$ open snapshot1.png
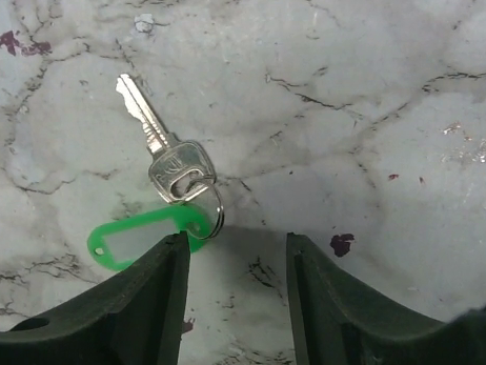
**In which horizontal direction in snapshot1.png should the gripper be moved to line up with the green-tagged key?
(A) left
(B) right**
A

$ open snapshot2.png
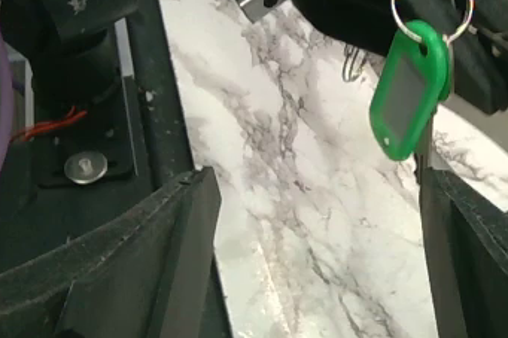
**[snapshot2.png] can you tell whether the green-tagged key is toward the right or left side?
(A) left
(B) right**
B

